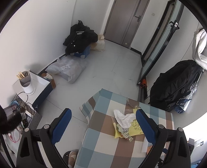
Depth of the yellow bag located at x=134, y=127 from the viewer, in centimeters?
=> About 23.2 centimeters
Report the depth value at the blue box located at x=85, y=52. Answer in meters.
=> About 1.113 meters
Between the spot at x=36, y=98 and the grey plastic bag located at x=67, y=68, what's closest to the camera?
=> The spot at x=36, y=98
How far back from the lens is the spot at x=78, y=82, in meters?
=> About 0.852 meters
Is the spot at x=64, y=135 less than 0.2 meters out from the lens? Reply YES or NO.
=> NO
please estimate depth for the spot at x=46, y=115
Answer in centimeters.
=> About 52.6 centimeters
